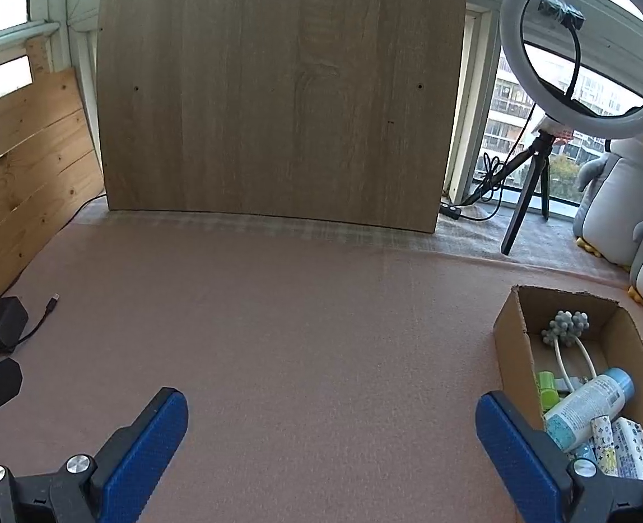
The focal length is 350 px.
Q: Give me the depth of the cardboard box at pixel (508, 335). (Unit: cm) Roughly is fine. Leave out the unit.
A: 30
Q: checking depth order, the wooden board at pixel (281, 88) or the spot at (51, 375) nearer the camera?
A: spot at (51, 375)
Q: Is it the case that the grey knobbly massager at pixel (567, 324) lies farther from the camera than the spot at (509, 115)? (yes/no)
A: no
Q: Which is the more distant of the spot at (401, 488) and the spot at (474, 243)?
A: spot at (474, 243)
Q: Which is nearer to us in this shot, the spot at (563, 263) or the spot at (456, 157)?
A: spot at (563, 263)
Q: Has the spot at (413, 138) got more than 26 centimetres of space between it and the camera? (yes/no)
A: yes
